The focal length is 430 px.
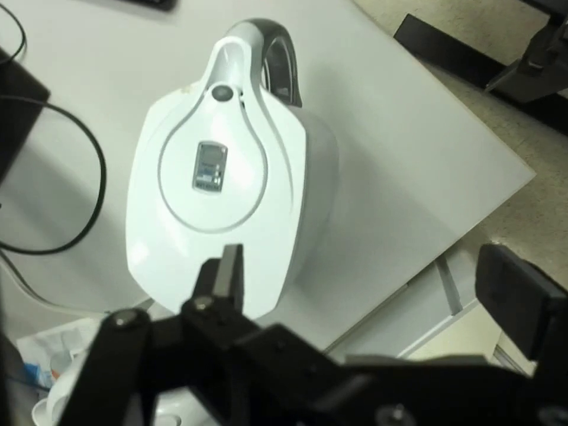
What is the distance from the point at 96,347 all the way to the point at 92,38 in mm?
647

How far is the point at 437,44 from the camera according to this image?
4.005 feet

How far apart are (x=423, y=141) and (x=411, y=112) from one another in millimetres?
38

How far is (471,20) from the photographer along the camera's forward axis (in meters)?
1.22

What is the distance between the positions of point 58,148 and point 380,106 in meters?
0.49

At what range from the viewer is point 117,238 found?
671 mm

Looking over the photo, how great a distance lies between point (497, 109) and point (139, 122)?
42.49 inches

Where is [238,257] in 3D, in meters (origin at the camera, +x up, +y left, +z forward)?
(-0.015, 0.015, 0.143)

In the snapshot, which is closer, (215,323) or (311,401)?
(311,401)

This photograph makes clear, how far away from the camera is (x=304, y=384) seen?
0.267 ft

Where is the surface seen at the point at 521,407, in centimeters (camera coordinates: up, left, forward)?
(-3.7, -4.5, 8.2)

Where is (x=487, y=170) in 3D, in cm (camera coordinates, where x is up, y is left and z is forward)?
(5.1, -24.6, 52.7)

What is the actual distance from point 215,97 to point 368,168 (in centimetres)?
29.7

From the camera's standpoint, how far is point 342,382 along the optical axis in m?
0.08

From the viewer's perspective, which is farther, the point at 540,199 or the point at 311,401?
the point at 540,199

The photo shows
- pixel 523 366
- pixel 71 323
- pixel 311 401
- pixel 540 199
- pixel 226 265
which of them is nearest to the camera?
pixel 311 401

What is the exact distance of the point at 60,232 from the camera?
699mm

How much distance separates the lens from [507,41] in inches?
47.30

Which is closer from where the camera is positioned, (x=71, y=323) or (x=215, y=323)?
(x=215, y=323)

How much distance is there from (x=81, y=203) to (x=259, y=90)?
0.48 m

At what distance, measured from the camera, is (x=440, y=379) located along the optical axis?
3.64 inches

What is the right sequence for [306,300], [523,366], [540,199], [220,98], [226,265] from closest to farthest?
1. [226,265]
2. [220,98]
3. [523,366]
4. [306,300]
5. [540,199]

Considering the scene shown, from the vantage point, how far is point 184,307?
0.11m
